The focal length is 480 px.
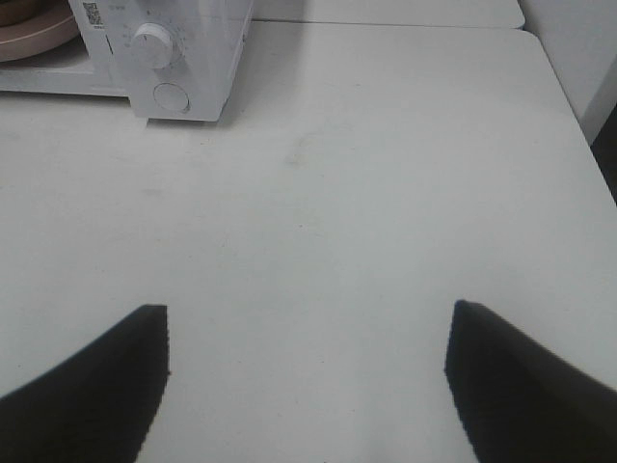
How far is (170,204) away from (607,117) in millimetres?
474

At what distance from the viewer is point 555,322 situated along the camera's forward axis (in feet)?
1.269

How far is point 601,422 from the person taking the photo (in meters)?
0.069

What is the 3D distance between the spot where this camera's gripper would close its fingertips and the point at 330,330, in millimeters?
268

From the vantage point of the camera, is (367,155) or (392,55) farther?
(392,55)

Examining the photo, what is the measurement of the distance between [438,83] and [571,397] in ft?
1.830

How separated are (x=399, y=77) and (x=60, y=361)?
470mm

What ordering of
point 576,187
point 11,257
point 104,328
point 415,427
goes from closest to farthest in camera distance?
point 415,427, point 104,328, point 11,257, point 576,187

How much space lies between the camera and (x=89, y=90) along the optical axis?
0.504 m

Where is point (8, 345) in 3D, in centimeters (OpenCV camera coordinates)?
(-23.2, 10.2, 37.6)

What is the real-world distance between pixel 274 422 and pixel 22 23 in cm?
46.4

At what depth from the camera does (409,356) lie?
36.8cm

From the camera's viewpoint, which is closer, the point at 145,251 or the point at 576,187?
the point at 145,251

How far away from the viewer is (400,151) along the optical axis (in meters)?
0.512

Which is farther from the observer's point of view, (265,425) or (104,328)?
(104,328)

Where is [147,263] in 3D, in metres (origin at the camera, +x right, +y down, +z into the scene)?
(-0.140, 0.044, 0.422)

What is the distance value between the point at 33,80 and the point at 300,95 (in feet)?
0.939

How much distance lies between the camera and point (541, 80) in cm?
59.3

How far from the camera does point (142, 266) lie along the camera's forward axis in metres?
0.420

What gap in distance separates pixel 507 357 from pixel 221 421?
291 mm

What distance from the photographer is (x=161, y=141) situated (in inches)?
20.53

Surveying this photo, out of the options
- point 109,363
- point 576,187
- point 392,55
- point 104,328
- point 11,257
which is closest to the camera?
point 109,363

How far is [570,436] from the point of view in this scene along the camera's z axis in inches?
2.81

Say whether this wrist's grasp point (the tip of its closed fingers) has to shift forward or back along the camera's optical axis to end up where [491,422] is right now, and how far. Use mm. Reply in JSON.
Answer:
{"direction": "back", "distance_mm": 22}

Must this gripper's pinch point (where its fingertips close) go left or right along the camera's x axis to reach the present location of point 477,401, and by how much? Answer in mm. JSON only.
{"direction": "right", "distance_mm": 36}

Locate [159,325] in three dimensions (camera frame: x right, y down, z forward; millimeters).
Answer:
(-34, 26, 111)

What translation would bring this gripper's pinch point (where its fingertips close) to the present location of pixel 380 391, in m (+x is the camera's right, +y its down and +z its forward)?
(0.052, 0.098, 0.231)
